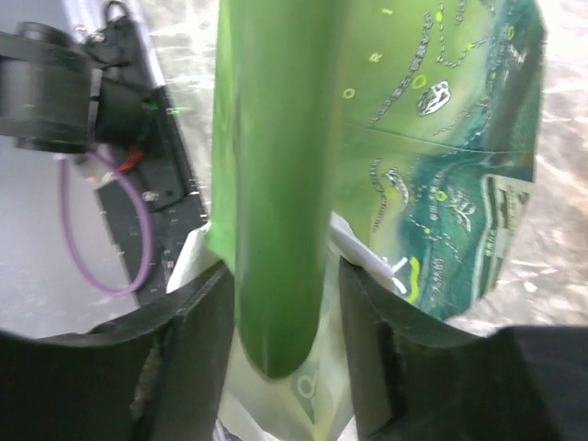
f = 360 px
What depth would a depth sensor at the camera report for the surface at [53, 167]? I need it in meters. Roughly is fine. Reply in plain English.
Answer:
Depth: 0.42 m.
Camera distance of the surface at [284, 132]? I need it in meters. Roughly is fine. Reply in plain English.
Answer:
The depth is 0.10 m.
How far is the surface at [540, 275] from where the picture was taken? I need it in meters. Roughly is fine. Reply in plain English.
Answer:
It's roughly 0.27 m from the lens.
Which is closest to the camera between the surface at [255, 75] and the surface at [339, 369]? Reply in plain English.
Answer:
The surface at [255, 75], it seems.
